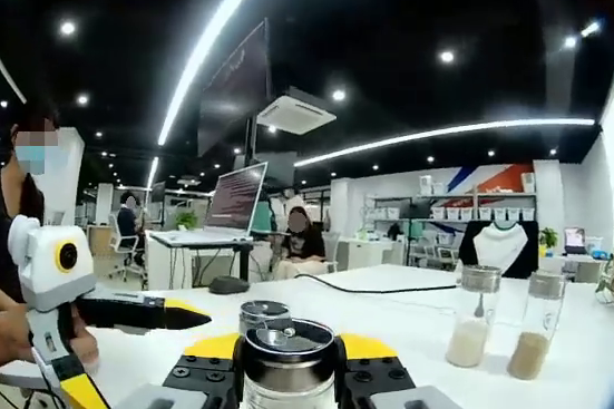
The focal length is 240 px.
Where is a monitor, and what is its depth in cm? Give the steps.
Location: (239, 188)
Edge pixels: (226, 229), (243, 170)
Size in the image = √((243 - 226)² + (229 - 170)²) = 61 px
Real size ≈ 21.8 cm
Depth = focal length × real size / size in the image = 240 × 21.8 / 61 = 85.8 cm
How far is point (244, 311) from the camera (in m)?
0.18
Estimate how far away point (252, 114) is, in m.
0.64
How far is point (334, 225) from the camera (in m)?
5.67
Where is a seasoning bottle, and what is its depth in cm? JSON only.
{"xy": [478, 289], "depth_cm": 19.3}
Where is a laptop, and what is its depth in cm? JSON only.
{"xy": [228, 220], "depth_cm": 78.0}
